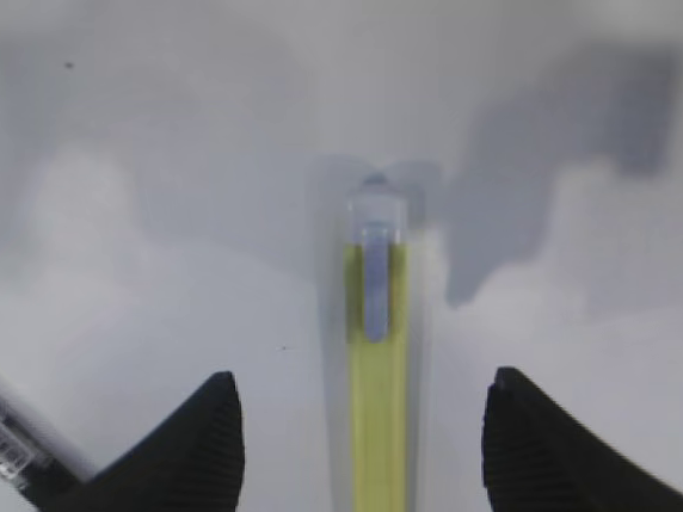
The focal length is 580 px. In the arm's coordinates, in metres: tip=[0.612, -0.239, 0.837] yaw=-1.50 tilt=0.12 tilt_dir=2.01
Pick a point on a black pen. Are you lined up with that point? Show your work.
Black pen: pixel (11, 448)
Spot straight below the gripper: (366, 324)
Gap right in the image ≈ -0.101 m
Gap up in the image ≈ -0.047 m
Image right, in the arm's axes = (cos(yaw), sin(yaw)) = (cos(-1.50), sin(-1.50)) = (0.071, -0.997)
Image up, in the arm's axes = (-sin(yaw), cos(yaw)) = (0.997, 0.071)
Move = gap right × image right + gap up × image up = -0.101 × (0.071, -0.997) + (-0.047) × (0.997, 0.071) = (-0.054, 0.097) m
Target = tip + move = (0.612, -0.239) + (-0.054, 0.097) = (0.558, -0.142) m
Distance to move = √((-0.054)² + 0.097²) = 0.111 m
Lined up (within 0.02 m)? 0.111 ≥ 0.02, so no
